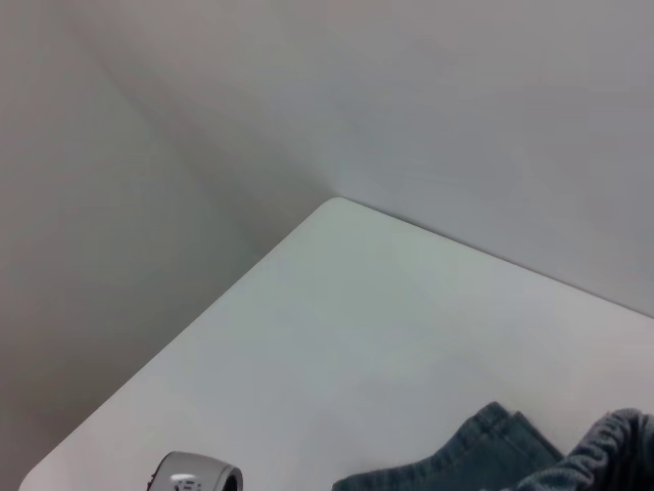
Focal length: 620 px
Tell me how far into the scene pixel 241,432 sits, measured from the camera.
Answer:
About 67.5cm
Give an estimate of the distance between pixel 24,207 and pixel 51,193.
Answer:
About 6.2cm
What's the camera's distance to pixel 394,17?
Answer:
About 47.6cm
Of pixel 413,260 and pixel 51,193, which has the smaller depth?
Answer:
Pixel 413,260
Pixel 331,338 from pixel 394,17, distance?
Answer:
About 37.0cm
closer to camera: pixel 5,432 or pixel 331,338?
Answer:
Pixel 331,338
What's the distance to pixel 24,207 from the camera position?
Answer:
About 134.1cm
